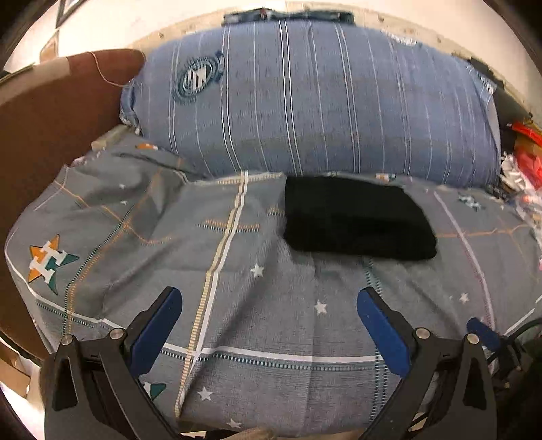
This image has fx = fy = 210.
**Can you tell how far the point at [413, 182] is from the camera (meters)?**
0.446 meters

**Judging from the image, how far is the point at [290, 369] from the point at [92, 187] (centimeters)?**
42.9 centimeters

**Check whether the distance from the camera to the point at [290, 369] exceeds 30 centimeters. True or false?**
false

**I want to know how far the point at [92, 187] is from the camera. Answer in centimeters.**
28.0 centimeters

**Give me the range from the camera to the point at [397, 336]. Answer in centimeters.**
6.2 centimeters

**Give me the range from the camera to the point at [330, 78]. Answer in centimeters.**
39.9 centimeters

